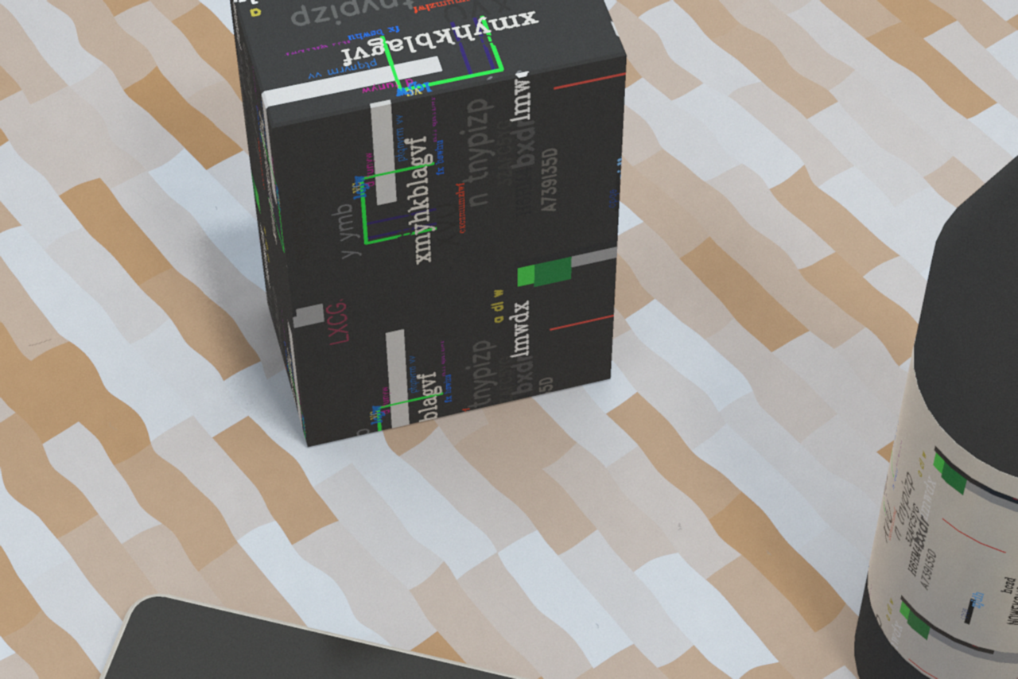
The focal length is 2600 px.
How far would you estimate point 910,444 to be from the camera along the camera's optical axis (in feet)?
2.276

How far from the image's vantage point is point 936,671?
74.5cm

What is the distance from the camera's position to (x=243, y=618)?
2.622ft

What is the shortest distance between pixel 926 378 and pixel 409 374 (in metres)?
0.214

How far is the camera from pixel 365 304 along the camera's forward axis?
0.796 metres

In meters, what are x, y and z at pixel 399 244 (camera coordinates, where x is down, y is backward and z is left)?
(-0.028, -0.778, 0.033)

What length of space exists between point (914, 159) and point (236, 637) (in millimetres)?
303

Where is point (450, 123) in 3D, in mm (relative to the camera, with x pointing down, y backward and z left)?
(-62, -741, 17)

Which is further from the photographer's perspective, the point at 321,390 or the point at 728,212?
the point at 728,212

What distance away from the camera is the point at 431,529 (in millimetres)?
829

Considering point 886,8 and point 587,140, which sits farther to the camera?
point 886,8

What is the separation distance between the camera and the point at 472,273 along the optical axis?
79.8 cm

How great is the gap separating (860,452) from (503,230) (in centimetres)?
14.8

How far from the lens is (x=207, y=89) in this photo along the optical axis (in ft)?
3.094

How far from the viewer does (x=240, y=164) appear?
921mm

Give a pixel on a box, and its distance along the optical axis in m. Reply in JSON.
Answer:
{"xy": [433, 199], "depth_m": 0.766}

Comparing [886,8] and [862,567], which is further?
[886,8]

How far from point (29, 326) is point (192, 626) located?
13.9 centimetres
